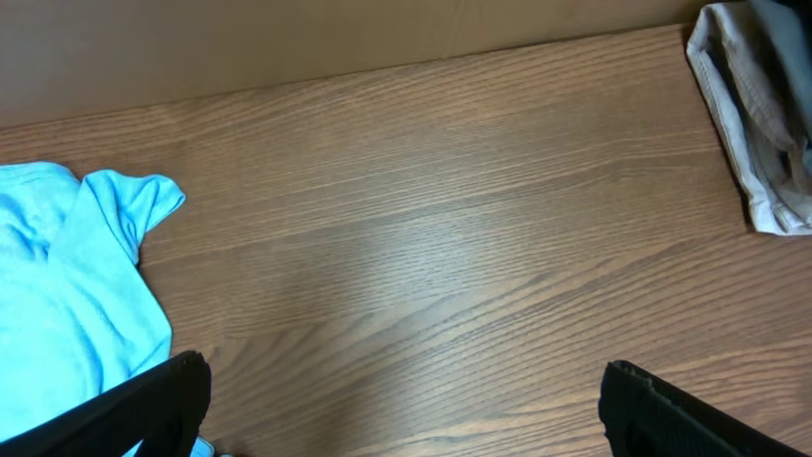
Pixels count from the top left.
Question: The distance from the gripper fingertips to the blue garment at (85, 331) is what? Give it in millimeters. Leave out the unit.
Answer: 391

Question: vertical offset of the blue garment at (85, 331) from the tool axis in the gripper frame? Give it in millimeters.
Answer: down: 167

